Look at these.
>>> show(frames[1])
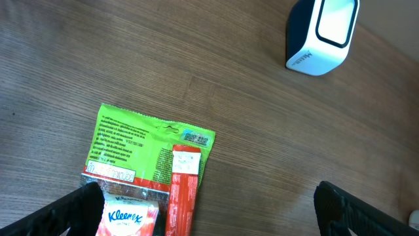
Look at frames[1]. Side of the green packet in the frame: left.
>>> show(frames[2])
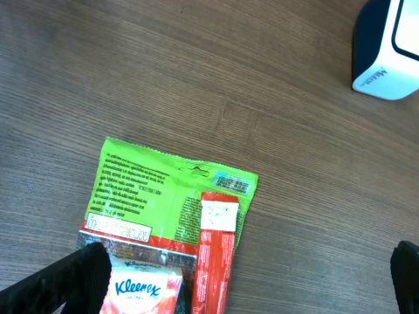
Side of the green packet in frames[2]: left.
